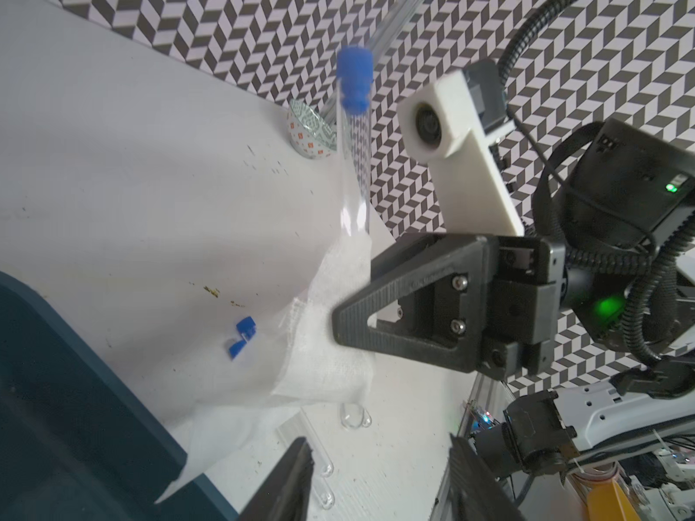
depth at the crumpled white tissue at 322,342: 12.8 centimeters
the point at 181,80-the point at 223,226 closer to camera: The point at 223,226
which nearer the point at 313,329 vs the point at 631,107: The point at 313,329
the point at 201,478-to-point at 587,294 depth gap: 3.2 centimeters
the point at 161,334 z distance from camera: 24.5 centimeters
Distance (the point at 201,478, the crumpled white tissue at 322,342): 10.5 centimeters
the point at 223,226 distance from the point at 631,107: 72.4 centimeters
